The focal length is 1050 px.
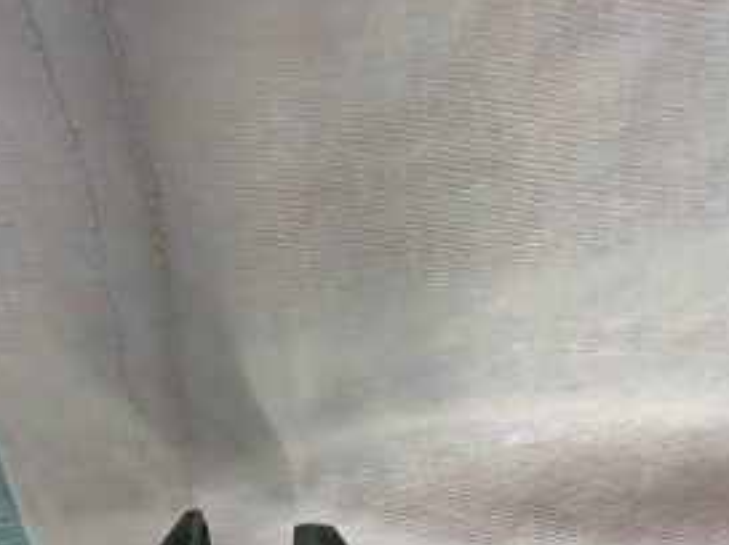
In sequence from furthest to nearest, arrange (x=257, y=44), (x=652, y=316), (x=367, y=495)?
(x=367, y=495) → (x=652, y=316) → (x=257, y=44)

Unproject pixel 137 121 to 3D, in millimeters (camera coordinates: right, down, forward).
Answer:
(-24, -15, 109)

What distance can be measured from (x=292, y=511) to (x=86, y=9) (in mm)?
81

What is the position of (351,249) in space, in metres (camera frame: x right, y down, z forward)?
(-0.002, -0.002, 0.120)

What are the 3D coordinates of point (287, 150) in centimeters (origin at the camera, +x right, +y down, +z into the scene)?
(-0.8, -1.2, 11.2)

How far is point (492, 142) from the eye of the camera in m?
0.111

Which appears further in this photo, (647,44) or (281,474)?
(281,474)

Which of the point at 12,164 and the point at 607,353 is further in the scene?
the point at 607,353

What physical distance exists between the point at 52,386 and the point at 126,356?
0.041 feet

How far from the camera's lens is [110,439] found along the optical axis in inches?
5.57

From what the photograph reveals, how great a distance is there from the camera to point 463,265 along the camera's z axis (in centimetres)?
12.2

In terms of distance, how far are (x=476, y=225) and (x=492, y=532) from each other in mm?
57

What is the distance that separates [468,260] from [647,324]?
0.025 m

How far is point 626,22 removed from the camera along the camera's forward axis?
0.103 metres

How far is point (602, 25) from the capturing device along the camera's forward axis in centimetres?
10.3

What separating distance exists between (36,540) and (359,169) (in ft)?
0.293

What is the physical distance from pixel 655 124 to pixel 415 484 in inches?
2.47

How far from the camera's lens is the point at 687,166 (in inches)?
4.49

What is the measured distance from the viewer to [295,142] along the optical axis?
111 mm

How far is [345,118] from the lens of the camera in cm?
10.9

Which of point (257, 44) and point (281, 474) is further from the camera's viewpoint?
point (281, 474)

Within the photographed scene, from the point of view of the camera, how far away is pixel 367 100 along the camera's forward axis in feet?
0.355

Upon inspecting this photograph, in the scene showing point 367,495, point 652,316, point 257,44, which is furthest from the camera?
point 367,495
